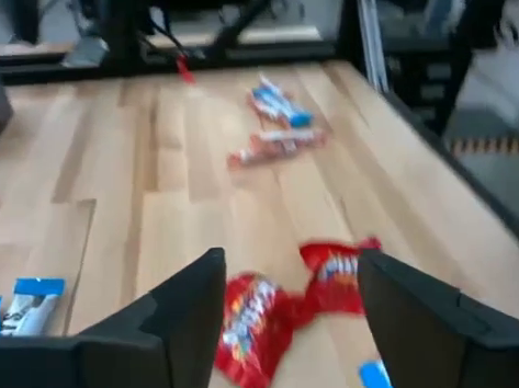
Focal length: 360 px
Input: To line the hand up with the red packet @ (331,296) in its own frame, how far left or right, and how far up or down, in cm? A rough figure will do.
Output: right 4 and down 9
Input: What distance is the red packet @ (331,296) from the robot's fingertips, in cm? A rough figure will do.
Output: 16
